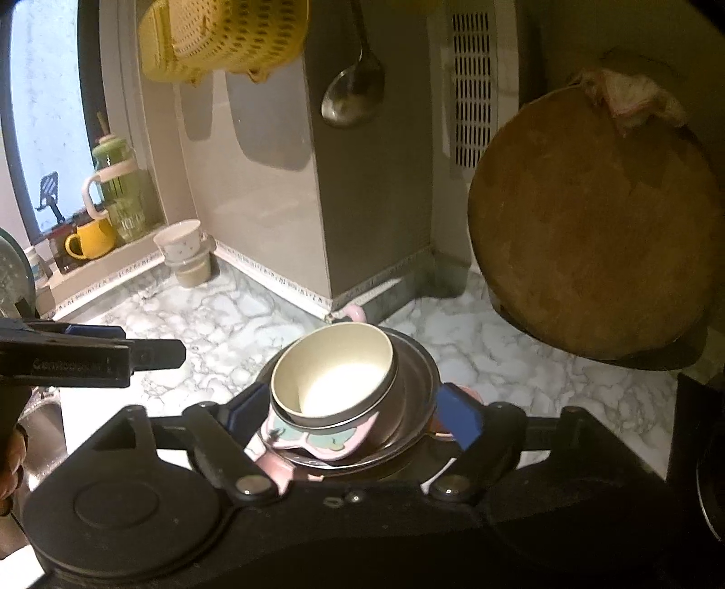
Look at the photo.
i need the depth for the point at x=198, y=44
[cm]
about 25.5cm
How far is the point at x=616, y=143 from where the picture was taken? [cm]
about 26.1cm
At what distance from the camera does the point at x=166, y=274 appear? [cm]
about 73.2cm
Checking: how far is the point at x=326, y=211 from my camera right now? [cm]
about 40.8cm
